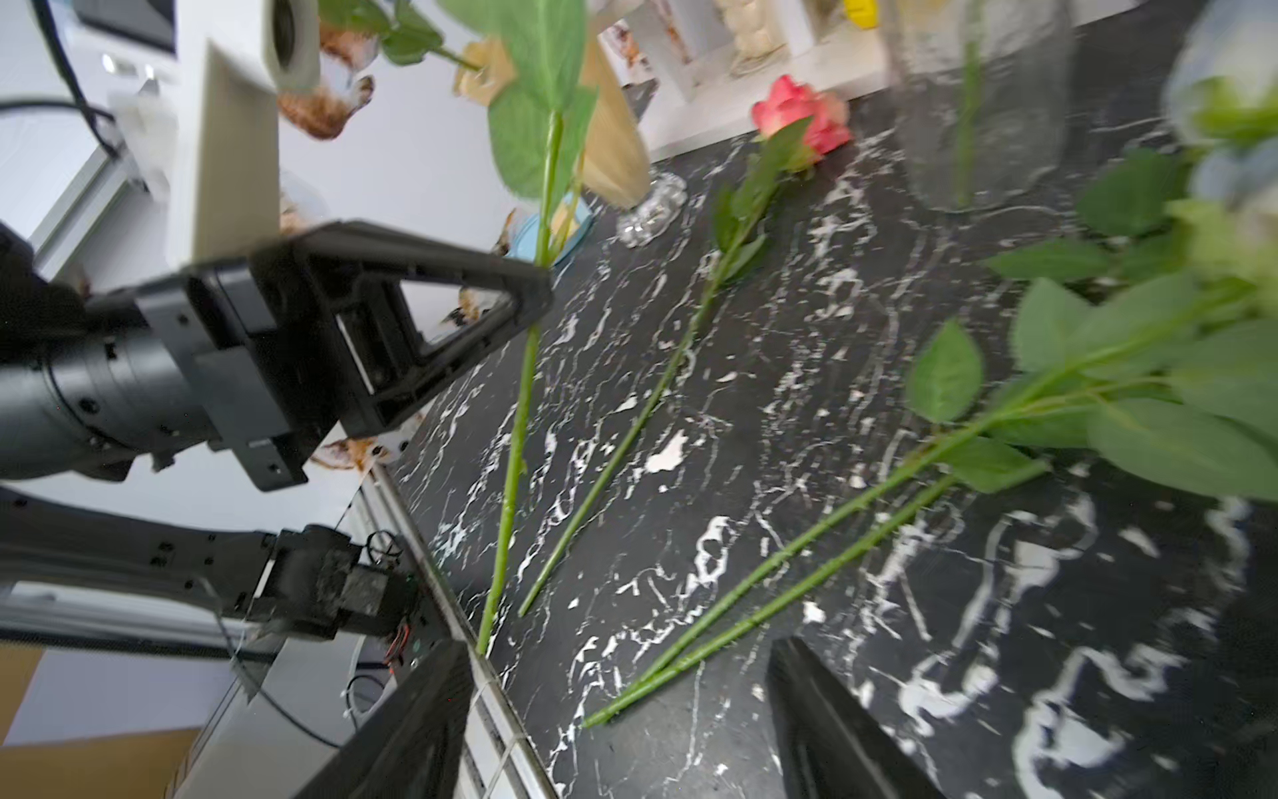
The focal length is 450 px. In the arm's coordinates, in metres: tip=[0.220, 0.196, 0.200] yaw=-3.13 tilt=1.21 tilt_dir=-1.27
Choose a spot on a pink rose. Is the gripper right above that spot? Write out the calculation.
Pink rose: pixel (796, 101)
Going straight down, the gripper lands at: (860, 722)
Gap right in the picture ≈ 0.086 m, ignoring height (the point only appears left of the landing spot because of the viewpoint)
Gap up in the picture ≈ 0.391 m
Picture right, in the arm's axes = (cos(yaw), sin(yaw)) = (cos(-3.13), sin(-3.13)) = (-1.000, -0.012)
Picture up, in the arm's axes = (-sin(yaw), cos(yaw)) = (0.012, -1.000)
Move = gap right × picture right + gap up × picture up = 0.086 × (-1.000, -0.012) + 0.391 × (0.012, -1.000) = (-0.081, -0.392) m
New position = tip + move = (0.220, 0.196) + (-0.081, -0.392) = (0.139, -0.196) m
Distance to move = √((-0.081)² + (-0.392)²) = 0.400 m
Lined up (within 0.02 m)? 0.400 ≥ 0.02, so no
